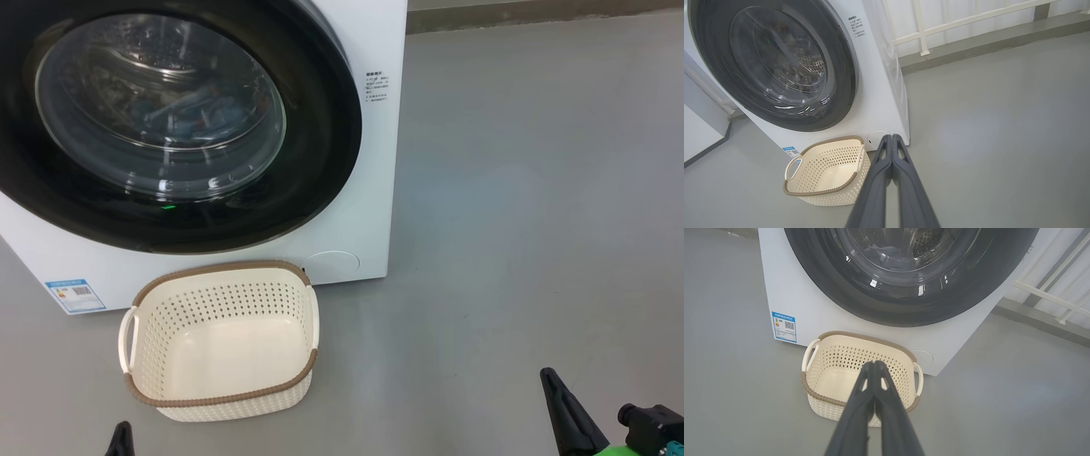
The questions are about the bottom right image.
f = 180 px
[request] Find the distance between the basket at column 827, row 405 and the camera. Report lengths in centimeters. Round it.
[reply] approximately 36 centimeters
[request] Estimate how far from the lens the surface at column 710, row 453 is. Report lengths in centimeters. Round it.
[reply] approximately 33 centimeters
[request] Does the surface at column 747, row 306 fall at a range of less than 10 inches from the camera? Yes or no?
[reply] no
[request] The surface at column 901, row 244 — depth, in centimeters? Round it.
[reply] approximately 37 centimeters
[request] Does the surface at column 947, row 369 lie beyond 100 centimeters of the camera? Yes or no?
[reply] no
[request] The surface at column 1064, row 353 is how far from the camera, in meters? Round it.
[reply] approximately 1.17 meters
